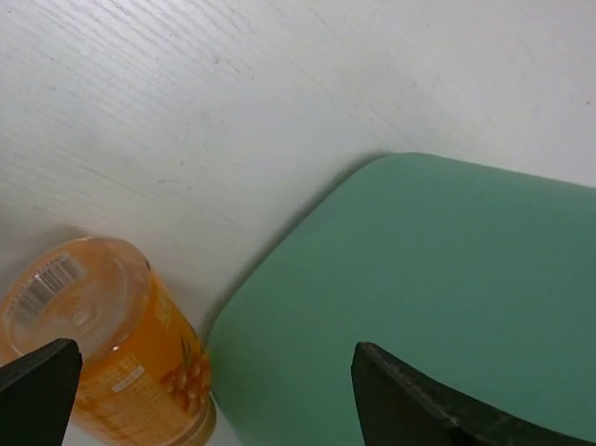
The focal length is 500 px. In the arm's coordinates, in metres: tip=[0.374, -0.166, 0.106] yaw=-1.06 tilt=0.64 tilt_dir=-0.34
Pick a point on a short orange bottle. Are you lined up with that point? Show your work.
Short orange bottle: at (108, 354)
Where the gripper would land if lowered straight down: (166, 302)
Gap right in the image ~ -0.026 m
Gap up in the image ~ -0.007 m
Image right, in the arm's axes = (cos(yaw), sin(yaw)) = (cos(-1.06), sin(-1.06)) = (0.489, -0.872)
Image up, in the arm's axes = (-sin(yaw), cos(yaw)) = (0.872, 0.489)
Move = gap right * image right + gap up * image up = -0.026 * (0.489, -0.872) + (-0.007) * (0.872, 0.489) = (-0.019, 0.019) m
Goal = tip + move = (0.374, -0.166) + (-0.019, 0.019) = (0.355, -0.147) m
Length of the move = sqrt((-0.019)**2 + 0.019**2) = 0.027 m
Lined up (within 0.02 m)? 0.027 >= 0.02, so no
